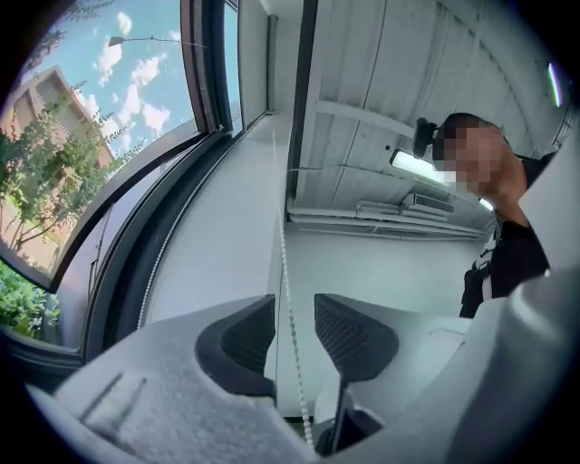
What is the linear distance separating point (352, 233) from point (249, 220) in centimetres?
202.3

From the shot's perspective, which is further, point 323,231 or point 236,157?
point 323,231

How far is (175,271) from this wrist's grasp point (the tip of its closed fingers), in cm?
24.2

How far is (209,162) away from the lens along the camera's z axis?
0.37m

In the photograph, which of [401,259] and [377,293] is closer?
[377,293]

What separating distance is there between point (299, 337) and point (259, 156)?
1.72 metres

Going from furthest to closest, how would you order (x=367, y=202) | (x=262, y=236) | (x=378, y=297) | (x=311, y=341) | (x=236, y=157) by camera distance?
(x=367, y=202)
(x=378, y=297)
(x=311, y=341)
(x=236, y=157)
(x=262, y=236)

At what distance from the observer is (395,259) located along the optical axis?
1.89 metres

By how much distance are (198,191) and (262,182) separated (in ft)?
0.59

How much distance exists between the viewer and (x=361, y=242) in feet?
6.64

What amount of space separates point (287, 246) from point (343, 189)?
1123 mm

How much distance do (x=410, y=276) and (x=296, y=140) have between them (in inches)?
102.29

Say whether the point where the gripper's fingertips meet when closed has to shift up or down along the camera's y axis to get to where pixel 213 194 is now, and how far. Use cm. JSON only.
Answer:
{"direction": "up", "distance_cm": 14.5}

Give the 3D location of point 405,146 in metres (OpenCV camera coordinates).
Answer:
(1.364, -0.988, 1.186)

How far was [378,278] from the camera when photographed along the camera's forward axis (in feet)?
5.68

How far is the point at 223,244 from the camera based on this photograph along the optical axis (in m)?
0.24

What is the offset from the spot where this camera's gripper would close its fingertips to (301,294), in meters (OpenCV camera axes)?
(0.126, 0.739, 1.469)

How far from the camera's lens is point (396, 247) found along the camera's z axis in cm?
200.7

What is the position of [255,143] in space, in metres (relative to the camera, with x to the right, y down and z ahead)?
(-0.150, -0.366, 0.517)

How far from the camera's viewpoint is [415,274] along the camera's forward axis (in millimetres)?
1760

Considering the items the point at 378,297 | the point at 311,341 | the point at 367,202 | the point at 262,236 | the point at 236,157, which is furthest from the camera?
the point at 367,202

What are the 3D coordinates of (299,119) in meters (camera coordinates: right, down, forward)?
(0.088, -1.066, 1.108)

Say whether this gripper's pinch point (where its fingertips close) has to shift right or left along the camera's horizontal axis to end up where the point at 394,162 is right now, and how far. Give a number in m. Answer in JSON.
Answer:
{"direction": "right", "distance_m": 1.047}

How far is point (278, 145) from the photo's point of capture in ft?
1.65

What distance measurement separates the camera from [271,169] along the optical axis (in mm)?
391

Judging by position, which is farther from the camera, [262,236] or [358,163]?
[358,163]

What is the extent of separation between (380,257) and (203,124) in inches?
96.32
